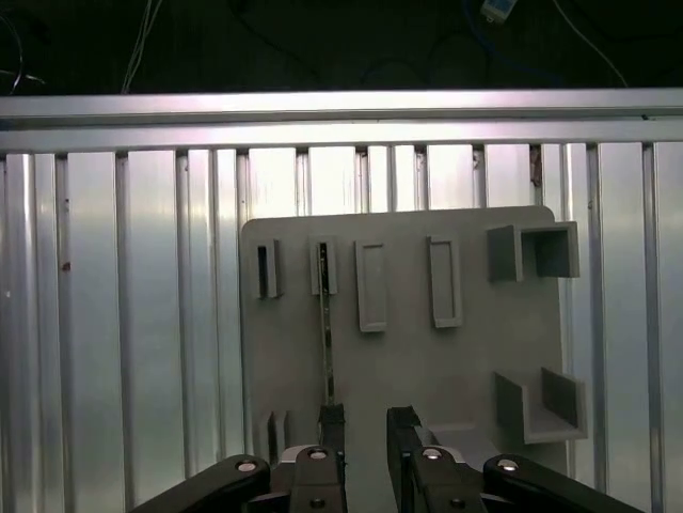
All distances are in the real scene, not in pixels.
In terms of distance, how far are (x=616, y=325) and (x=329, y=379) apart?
0.200m

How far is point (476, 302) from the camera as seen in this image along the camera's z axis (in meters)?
0.277

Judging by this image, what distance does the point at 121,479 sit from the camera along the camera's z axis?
277 millimetres

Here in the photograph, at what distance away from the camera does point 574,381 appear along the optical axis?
244 millimetres

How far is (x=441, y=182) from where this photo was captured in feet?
0.933

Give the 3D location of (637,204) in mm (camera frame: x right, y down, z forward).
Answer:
(205, -39, 289)

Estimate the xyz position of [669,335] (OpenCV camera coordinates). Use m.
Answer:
(0.227, 0.051, 0.288)

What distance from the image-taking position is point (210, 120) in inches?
11.20

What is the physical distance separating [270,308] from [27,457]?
189 millimetres

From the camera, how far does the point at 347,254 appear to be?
27.2 centimetres

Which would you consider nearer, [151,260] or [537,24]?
[151,260]

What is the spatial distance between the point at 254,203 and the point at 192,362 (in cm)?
11.3

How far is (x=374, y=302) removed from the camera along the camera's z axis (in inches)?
10.47

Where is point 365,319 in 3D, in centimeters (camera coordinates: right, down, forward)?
(1.5, 3.6, 26.4)

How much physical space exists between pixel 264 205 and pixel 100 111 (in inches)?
4.84

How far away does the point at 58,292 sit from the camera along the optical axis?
277 millimetres

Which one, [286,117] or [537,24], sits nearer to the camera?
[286,117]

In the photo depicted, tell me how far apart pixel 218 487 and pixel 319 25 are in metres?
1.223

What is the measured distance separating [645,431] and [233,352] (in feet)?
0.939

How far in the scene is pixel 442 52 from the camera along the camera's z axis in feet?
3.700
